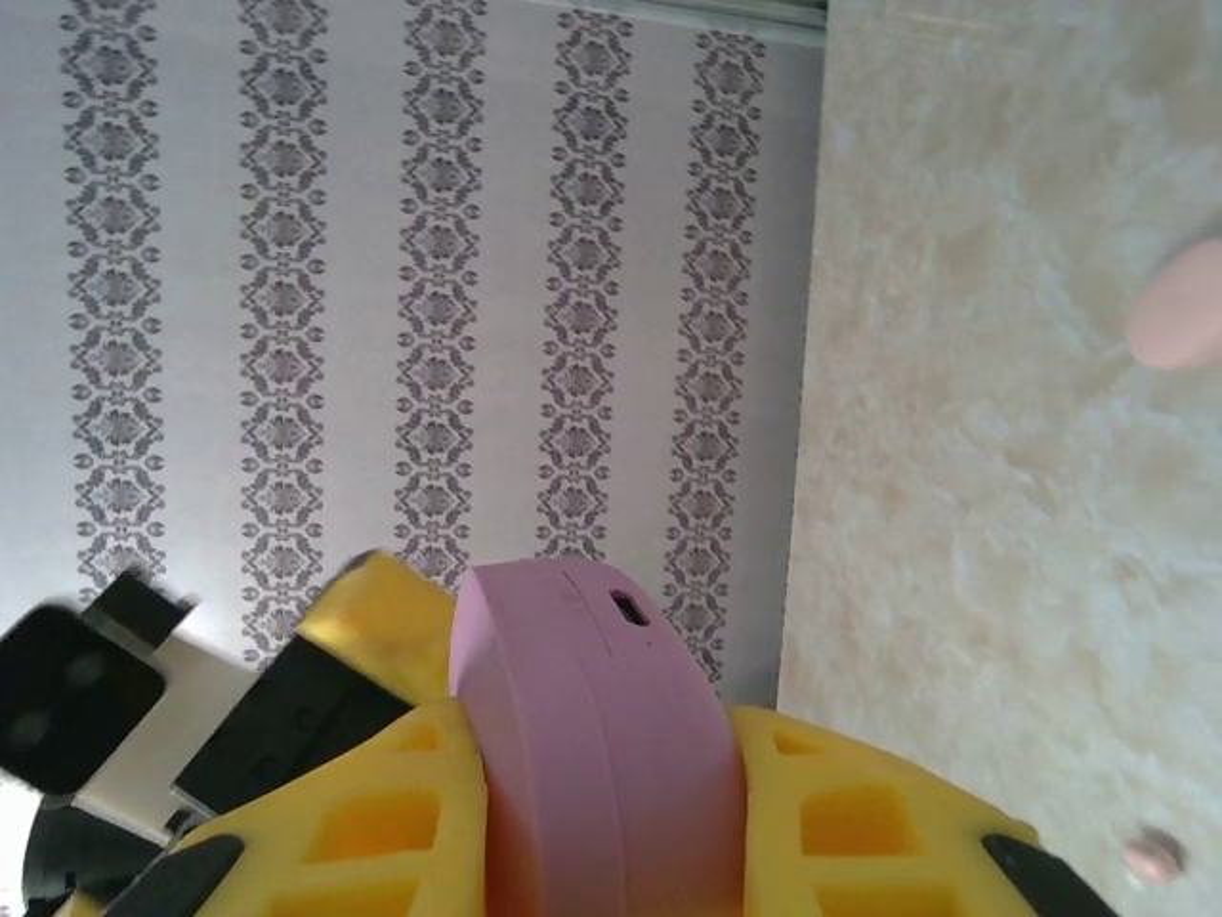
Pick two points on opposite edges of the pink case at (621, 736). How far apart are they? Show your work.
True size ≈ 2.7 cm
Edge pixels: (480, 746), (729, 729)
Apparent size = sqrt((729 - 480)^2 + (746 - 729)^2) = 250 px
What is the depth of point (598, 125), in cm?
70.8
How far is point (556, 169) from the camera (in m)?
0.706
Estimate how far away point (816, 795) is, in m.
0.070
